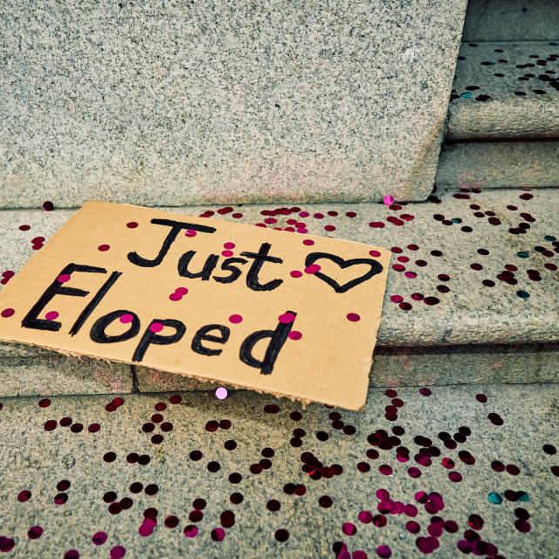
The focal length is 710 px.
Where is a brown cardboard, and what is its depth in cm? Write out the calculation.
Pixel: (154, 296)
Opposite edges: (10, 279), (377, 320)
Apparent size = √((377 − 10)² + (320 − 279)²) = 369 px
Physical size ≈ 44.0 cm
Distance = focal length × physical size / apparent size = 710 × 44.0 / 369 = 84.7 cm
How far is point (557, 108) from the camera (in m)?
0.98
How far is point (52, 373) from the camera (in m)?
0.89
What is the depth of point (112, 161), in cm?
102.0
